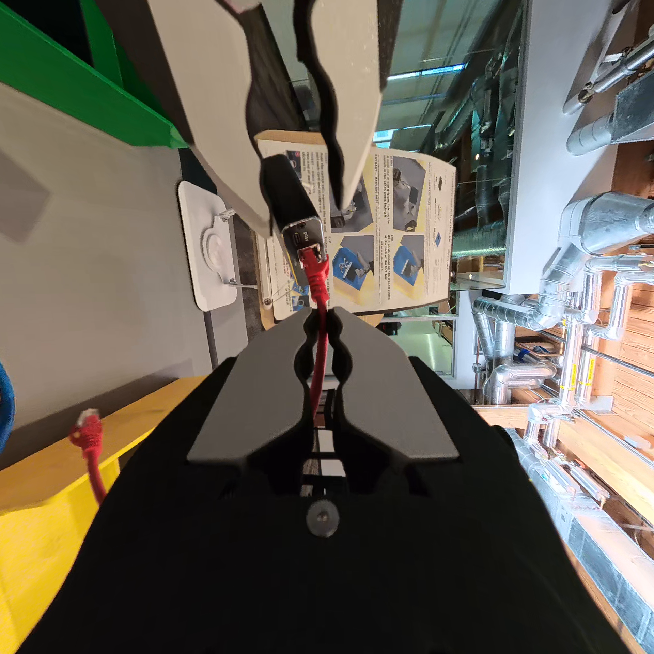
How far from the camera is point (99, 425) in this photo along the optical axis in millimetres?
195

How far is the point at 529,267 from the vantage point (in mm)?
2555

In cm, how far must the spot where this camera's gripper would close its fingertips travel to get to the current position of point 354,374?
6.2

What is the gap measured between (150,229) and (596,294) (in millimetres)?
3032

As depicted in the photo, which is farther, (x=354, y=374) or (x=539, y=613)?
(x=354, y=374)

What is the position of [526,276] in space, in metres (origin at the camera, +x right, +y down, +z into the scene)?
(1.871, -0.478, 2.574)

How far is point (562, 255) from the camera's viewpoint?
93.46 inches

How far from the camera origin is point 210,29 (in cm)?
8.6

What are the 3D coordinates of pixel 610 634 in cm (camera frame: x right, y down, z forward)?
(4.2, 4.6, 4.1)

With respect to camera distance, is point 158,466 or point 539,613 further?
point 158,466

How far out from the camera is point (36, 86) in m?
0.23

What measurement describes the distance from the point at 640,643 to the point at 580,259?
2.56 metres

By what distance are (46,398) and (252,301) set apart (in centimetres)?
236.0

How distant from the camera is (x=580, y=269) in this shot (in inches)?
92.61

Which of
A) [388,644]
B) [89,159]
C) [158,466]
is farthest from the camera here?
[89,159]

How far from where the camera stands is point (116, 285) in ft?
1.10

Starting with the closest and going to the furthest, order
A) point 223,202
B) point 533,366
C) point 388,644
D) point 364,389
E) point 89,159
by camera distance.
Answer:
point 388,644 → point 364,389 → point 89,159 → point 223,202 → point 533,366

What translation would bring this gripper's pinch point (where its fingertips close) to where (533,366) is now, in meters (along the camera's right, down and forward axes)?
(2.261, 0.440, 2.851)

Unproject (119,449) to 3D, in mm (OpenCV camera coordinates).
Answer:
(-167, 99, 221)

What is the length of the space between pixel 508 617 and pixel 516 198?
3148 millimetres

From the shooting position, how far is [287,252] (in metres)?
0.15

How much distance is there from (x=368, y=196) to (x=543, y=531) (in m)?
0.51

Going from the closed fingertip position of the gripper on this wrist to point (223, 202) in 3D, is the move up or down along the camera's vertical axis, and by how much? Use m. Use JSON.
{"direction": "up", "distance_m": 0.263}

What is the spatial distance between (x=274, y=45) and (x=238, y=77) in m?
5.07

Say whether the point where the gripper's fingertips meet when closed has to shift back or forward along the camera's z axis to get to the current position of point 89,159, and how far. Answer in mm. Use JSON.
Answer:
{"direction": "forward", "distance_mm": 161}

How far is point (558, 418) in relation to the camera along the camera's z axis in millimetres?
2648

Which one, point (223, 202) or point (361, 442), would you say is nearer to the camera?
point (361, 442)
